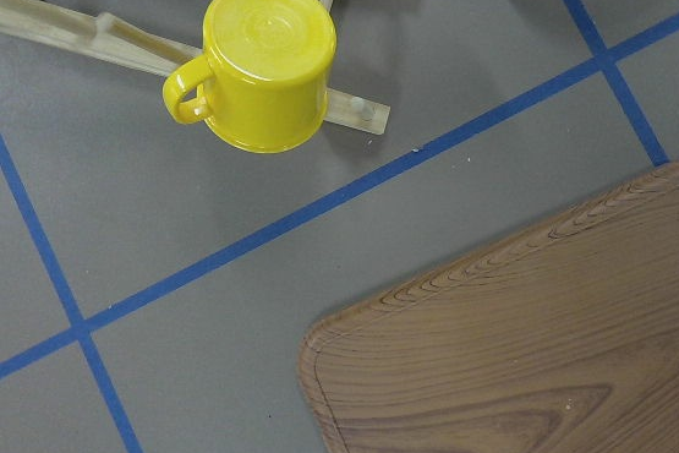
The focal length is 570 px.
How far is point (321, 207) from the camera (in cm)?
38.4
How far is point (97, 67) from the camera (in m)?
0.402
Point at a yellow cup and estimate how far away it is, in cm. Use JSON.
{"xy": [259, 77], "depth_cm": 27.3}
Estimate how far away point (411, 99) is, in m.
0.381
